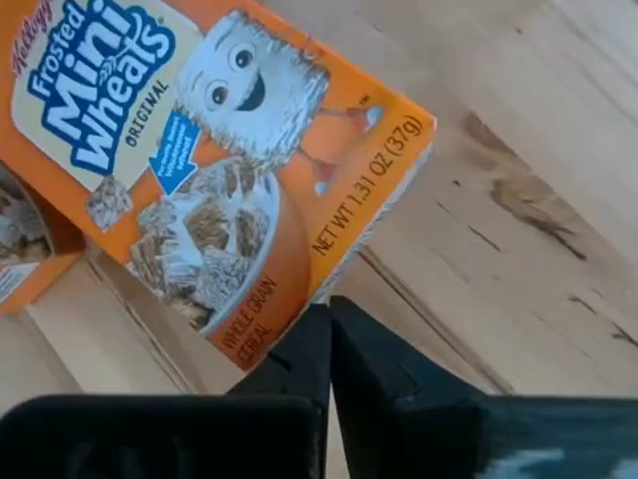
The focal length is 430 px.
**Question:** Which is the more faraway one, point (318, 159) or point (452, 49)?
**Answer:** Point (452, 49).

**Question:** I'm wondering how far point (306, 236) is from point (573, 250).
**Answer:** 76 mm.

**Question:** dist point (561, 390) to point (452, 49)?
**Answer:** 101 mm.

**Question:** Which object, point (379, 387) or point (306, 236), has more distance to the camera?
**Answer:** Point (306, 236).

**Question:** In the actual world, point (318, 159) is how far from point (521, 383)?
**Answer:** 89 mm.

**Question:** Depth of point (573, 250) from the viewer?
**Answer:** 122 mm.

